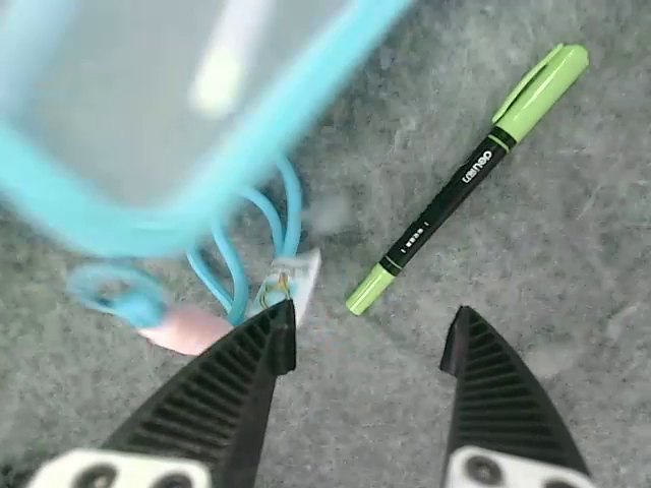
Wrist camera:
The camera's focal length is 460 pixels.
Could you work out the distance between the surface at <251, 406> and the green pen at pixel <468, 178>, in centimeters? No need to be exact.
roughly 14 centimeters
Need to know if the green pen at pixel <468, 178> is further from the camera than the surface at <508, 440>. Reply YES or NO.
YES
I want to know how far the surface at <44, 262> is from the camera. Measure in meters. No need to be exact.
roughly 0.20 meters
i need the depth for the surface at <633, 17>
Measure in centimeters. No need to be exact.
roughly 18 centimeters
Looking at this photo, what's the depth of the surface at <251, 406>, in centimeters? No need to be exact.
roughly 9 centimeters
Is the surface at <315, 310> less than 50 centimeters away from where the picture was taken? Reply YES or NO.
YES
